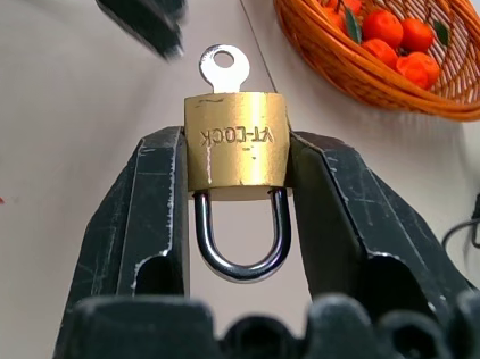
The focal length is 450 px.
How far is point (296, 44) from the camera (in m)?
0.409
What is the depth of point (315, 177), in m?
0.083
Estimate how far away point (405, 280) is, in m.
0.061
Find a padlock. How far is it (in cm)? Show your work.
Position in the image: (236, 130)
Edge pixels: (237, 48), (237, 281)
Size in pixels = 281 - 48 = 233 px
Physical size ≈ 5.4 cm
Distance = focal length * physical size / size in pixels = 450 * 5.4 / 233 = 10.4 cm
